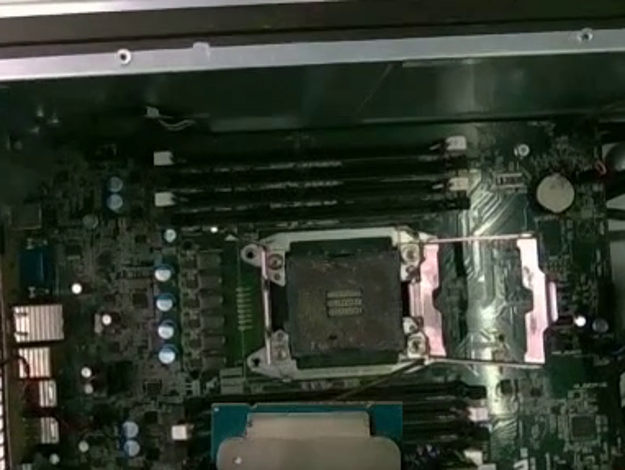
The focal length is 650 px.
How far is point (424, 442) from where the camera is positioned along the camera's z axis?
0.34m

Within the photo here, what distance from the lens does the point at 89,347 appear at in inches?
12.83

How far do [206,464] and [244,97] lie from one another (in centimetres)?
14.6

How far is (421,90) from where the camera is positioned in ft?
0.90

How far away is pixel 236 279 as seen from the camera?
1.095 feet

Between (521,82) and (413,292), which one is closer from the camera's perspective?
(521,82)

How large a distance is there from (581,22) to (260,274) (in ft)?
0.63

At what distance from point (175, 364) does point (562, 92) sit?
221 mm

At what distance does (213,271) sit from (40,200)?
0.307ft

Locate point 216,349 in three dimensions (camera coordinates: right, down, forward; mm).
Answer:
(-49, 59, 330)

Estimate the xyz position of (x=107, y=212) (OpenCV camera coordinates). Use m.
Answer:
(-0.107, -0.012, 0.330)

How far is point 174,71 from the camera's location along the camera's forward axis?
0.19 meters

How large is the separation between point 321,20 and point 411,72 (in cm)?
6.4

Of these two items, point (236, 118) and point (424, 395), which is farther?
point (424, 395)

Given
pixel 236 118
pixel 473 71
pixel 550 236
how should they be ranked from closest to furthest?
pixel 473 71, pixel 236 118, pixel 550 236

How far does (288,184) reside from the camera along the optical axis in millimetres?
337

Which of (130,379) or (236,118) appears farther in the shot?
(130,379)

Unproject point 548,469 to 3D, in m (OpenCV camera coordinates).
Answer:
(0.123, 0.122, 0.346)

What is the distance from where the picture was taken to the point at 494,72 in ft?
0.81

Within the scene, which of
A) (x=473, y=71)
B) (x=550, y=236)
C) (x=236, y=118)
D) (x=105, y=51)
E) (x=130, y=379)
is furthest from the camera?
(x=550, y=236)

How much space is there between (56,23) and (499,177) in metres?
0.24

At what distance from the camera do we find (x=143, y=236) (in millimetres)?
330

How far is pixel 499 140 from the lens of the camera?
0.35 metres
